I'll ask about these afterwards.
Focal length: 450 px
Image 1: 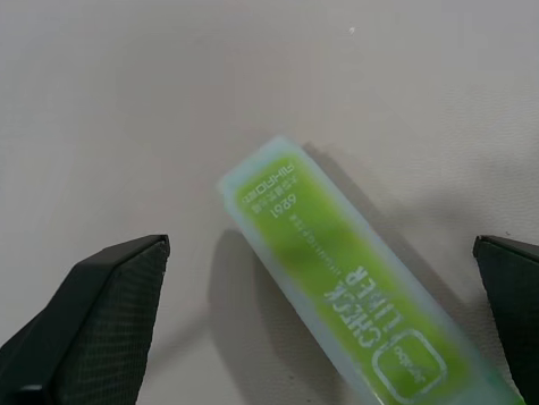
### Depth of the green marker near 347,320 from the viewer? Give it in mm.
From where the picture was taken, the green marker near 347,320 is about 90 mm away.

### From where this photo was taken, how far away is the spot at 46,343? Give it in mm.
The estimated depth of the spot at 46,343 from the camera is 62 mm.

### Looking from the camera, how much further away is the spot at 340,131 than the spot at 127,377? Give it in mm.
From the viewpoint, the spot at 340,131 is farther than the spot at 127,377 by approximately 46 mm.

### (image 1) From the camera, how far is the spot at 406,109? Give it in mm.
The distance from the camera to the spot at 406,109 is 118 mm.

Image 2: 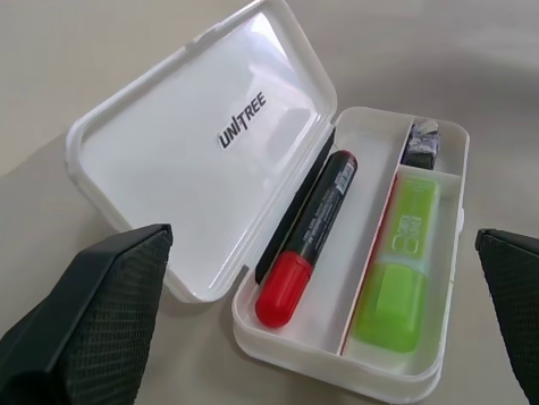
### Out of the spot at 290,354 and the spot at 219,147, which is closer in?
The spot at 290,354 and the spot at 219,147 differ in depth, and the closer of them is the spot at 290,354.

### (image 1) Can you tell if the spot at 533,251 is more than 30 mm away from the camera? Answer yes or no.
yes

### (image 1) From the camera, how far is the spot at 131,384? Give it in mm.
In camera coordinates, the spot at 131,384 has a depth of 79 mm.

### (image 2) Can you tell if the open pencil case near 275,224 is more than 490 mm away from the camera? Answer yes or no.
no

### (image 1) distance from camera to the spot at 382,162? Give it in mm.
Seen from the camera, the spot at 382,162 lies at a depth of 117 mm.

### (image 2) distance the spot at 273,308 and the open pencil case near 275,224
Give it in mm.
The open pencil case near 275,224 lies at a distance from the spot at 273,308 of about 49 mm.

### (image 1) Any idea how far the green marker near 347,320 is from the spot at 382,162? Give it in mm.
The vector from the green marker near 347,320 to the spot at 382,162 has a length of 46 mm.

